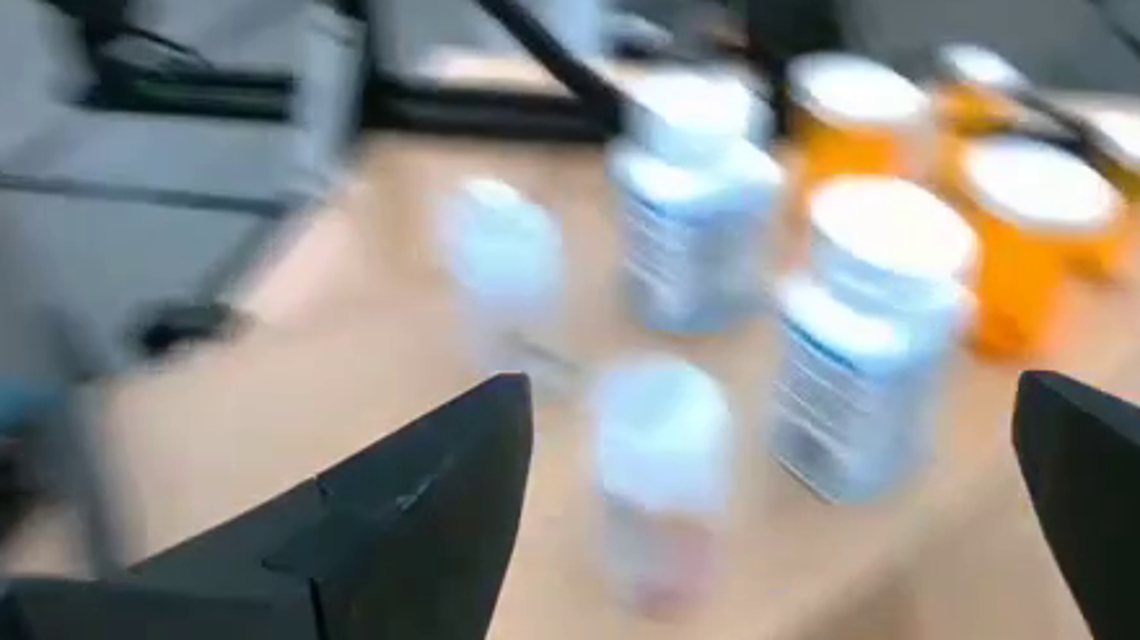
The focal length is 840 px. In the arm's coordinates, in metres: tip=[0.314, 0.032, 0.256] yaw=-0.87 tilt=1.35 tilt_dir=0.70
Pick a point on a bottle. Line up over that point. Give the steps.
Bottle: at (874, 304)
Spot straight below the gripper: below the picture
Offset right in the picture ≈ 0.037 m
Offset up in the picture ≈ 0.089 m
Picture right, in the arm's axes = (cos(yaw), sin(yaw)) = (cos(-0.87), sin(-0.87)) = (0.645, -0.764)
Picture up, in the arm's axes = (-sin(yaw), cos(yaw)) = (0.764, 0.645)
Move = offset right · picture right + offset up · picture up = 0.037 · (0.645, -0.764) + 0.089 · (0.764, 0.645) = (0.092, 0.029) m
Target = tip + move = (0.314, 0.032) + (0.092, 0.029) = (0.406, 0.061) m
Length of the move = √(0.092² + 0.029²) = 0.096 m
Lined up before the move (within 0.02 m)? 0.096 ≥ 0.02, so no
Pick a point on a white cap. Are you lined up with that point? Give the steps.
White cap: at (1029, 180)
Spot straight below the gripper: below the picture
Offset right in the picture ≈ 0.102 m
Offset up in the picture ≈ 0.161 m
Picture right, in the arm's axes = (cos(yaw), sin(yaw)) = (cos(-0.87), sin(-0.87)) = (0.645, -0.764)
Picture up, in the arm's axes = (-sin(yaw), cos(yaw)) = (0.764, 0.645)
Move = offset right · picture right + offset up · picture up = 0.102 · (0.645, -0.764) + 0.161 · (0.764, 0.645) = (0.189, 0.026) m
Target = tip + move = (0.314, 0.032) + (0.189, 0.026) = (0.503, 0.058) m
Length of the move = √(0.189² + 0.026²) = 0.191 m
Lined up (within 0.02 m)? 0.191 ≥ 0.02, so no
